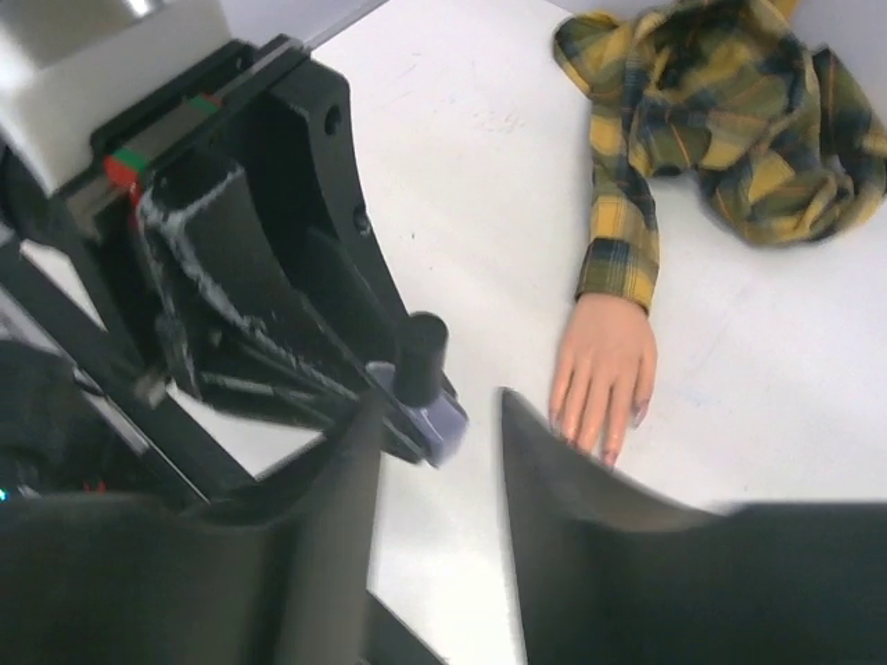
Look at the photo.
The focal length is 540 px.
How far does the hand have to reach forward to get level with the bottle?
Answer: 1.3 centimetres
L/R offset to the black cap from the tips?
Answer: left 0.5 centimetres
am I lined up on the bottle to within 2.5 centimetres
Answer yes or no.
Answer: yes
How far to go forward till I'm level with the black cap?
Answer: 1.8 centimetres
